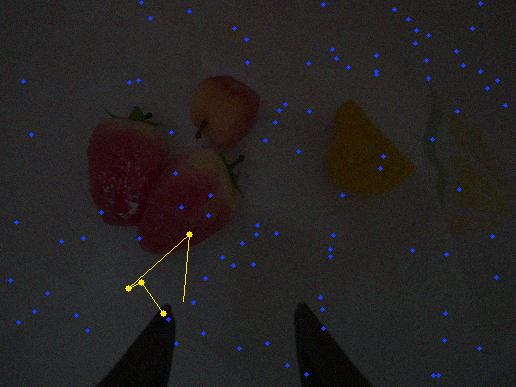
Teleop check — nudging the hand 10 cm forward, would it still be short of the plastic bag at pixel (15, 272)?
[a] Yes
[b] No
[b]

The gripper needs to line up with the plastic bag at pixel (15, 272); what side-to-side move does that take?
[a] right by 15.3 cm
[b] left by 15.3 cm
[b]

